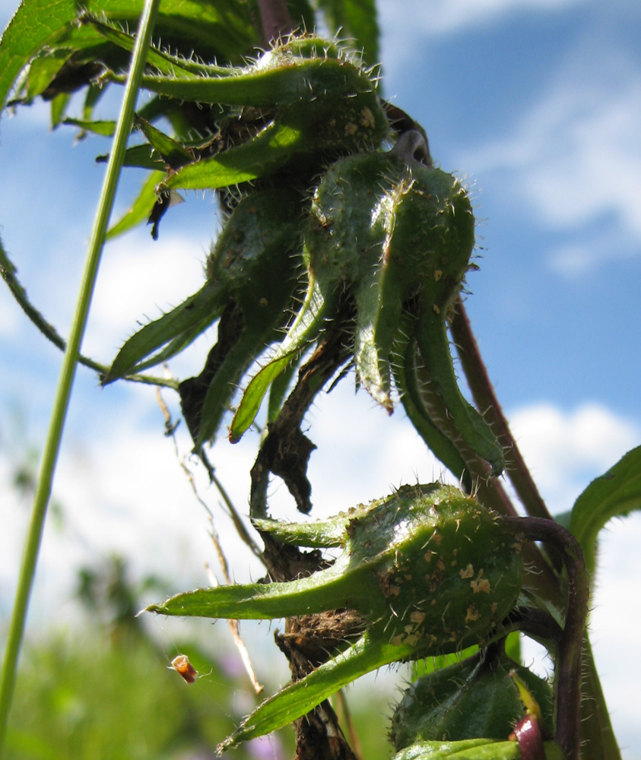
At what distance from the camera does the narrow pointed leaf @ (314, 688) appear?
About 7.3cm.

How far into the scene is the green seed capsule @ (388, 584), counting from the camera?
About 7.3cm.

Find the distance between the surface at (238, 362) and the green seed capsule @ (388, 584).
About 2.3cm.

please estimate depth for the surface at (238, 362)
About 8.6cm.

